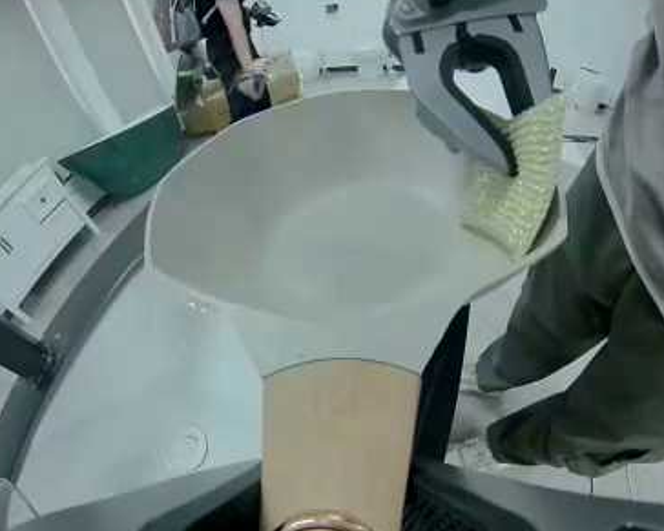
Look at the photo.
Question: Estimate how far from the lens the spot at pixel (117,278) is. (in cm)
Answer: 31.9

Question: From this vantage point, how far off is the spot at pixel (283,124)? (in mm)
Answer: 304

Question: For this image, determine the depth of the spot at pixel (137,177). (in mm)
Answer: 2246

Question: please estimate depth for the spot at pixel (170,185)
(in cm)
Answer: 22.5

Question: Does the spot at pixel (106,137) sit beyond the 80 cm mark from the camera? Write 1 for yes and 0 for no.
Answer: 1

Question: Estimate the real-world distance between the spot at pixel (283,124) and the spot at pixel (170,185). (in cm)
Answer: 14.5

